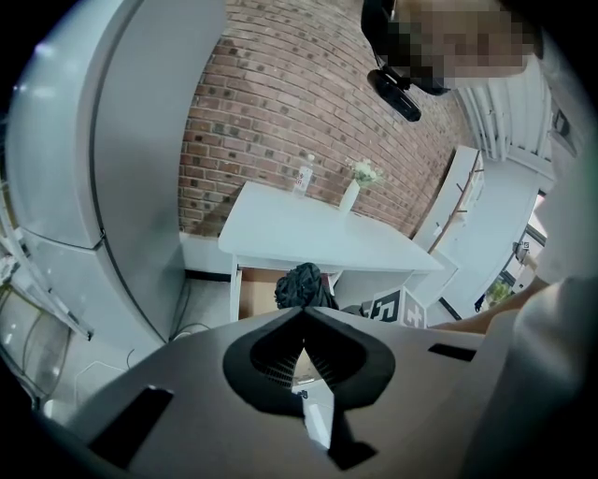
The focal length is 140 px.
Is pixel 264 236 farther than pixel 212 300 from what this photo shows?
No

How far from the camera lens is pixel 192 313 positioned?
682mm

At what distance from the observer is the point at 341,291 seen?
1.05 meters

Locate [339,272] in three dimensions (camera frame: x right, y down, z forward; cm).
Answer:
(12.8, 10.7, 43.2)

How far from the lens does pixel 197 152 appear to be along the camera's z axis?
0.54 meters

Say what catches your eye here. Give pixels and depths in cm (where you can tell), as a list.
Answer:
- bottle (301, 177): 65.1 cm
- tall grey cabinet (104, 141)
- vase (350, 194): 74.8 cm
- drawer (257, 295): 42.1 cm
- umbrella (304, 285)

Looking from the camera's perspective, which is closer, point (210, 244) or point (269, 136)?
point (269, 136)

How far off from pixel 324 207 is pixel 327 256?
19.74 inches

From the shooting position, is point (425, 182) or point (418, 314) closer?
point (418, 314)

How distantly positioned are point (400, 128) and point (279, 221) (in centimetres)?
112.3

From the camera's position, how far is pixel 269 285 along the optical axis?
45.3cm

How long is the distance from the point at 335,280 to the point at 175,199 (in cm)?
81.0

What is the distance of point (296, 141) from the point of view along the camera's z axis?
0.66 meters

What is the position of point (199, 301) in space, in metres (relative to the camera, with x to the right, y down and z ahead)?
(-0.647, 0.409, 0.764)

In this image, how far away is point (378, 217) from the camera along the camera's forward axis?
44.03 inches

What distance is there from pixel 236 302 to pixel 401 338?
0.34 metres

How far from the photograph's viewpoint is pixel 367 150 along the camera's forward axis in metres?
0.77

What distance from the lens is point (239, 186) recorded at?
704mm
